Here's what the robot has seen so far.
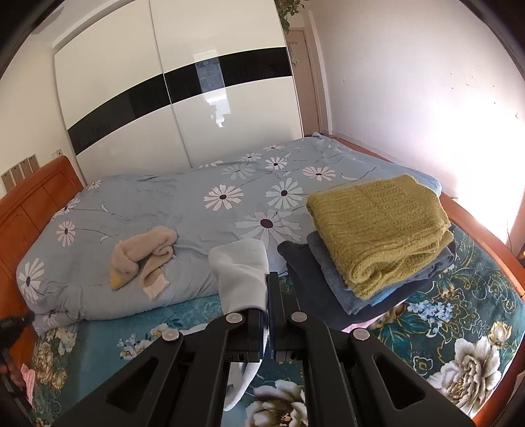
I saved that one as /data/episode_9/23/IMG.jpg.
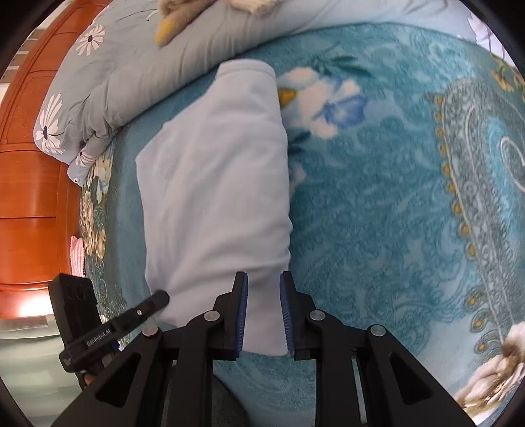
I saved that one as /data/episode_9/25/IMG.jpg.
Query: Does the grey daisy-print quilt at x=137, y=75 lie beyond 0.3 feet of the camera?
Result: yep
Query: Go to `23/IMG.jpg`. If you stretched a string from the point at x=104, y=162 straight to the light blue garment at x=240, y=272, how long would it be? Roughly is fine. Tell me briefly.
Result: Close to 6 feet.
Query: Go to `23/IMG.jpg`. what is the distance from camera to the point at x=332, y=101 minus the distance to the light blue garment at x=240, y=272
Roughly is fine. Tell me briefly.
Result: Looks like 8 feet.
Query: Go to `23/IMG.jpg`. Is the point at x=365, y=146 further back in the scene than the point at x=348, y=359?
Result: yep
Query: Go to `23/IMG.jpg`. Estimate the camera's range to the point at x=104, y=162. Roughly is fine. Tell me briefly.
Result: Roughly 4 feet.
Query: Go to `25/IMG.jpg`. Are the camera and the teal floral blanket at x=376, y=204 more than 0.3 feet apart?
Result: yep
